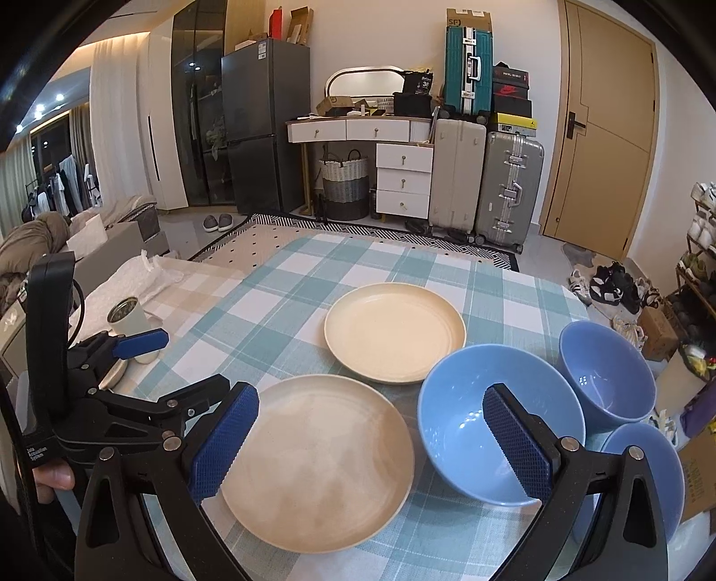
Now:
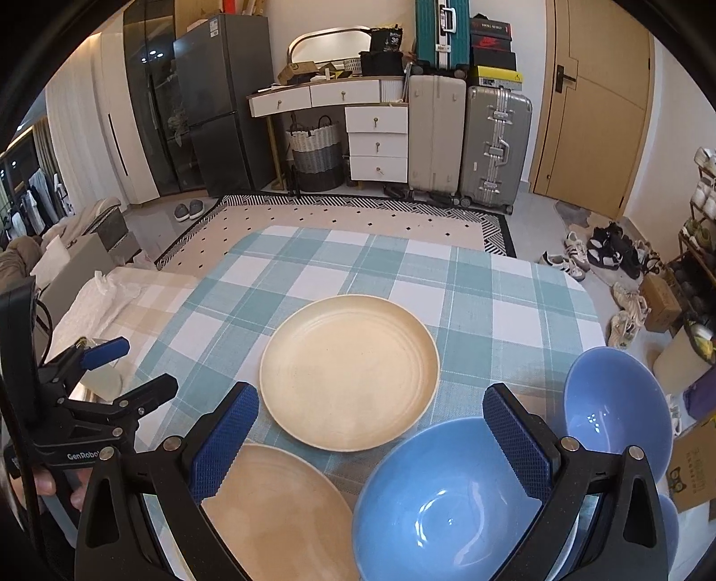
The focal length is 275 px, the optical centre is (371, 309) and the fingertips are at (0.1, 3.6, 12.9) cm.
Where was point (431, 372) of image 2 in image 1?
[458, 340]
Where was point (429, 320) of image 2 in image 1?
[456, 306]
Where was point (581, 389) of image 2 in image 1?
[574, 352]
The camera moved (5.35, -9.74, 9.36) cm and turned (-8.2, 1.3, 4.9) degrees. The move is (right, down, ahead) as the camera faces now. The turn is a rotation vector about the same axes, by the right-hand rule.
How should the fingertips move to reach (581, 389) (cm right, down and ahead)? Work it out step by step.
Same point in image 1: (574, 352)
Lens distortion: too large to triangulate
Estimated depth: about 23.0 cm
Right of the camera: about 23.4 cm
Down from the camera: about 9.0 cm
Offset = (right, down, depth) - fingertips = (23.4, 9.0, 23.0) - (0.1, 3.6, 12.9) = (23.3, 5.4, 10.1) cm
Between the fingers? no
